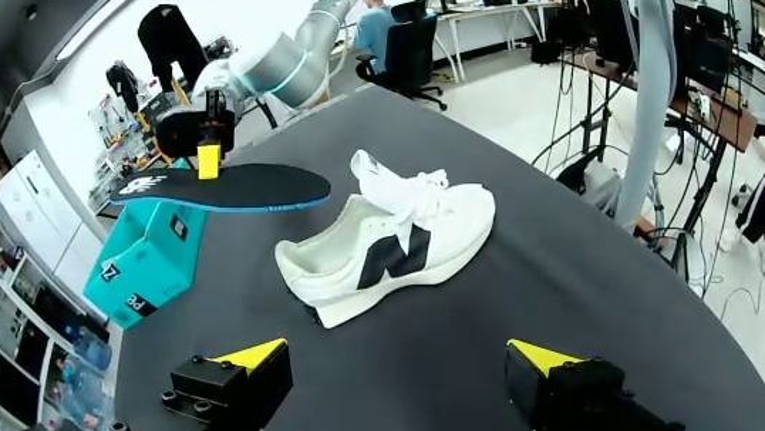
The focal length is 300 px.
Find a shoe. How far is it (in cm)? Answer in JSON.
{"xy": [415, 231], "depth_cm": 35.2}
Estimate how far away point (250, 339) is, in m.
0.389
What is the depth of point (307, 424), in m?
0.284
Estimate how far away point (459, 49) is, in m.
3.277
